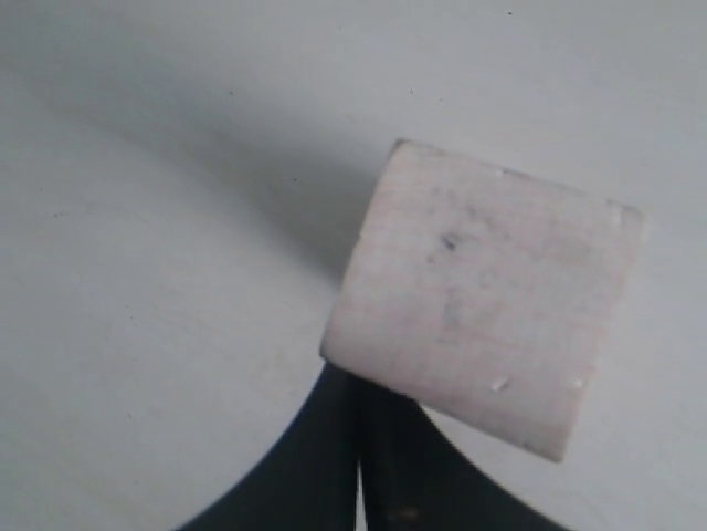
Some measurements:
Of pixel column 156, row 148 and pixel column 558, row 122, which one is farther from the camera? Pixel column 156, row 148
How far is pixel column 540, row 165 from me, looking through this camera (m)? Roughly 0.302 m
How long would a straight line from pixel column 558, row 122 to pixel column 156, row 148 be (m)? Roughly 0.258 m
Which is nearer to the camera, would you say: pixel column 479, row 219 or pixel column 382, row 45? Pixel column 479, row 219
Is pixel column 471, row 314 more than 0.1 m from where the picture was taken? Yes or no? No
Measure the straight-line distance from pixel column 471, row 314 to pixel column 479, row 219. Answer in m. Roughly 0.014 m
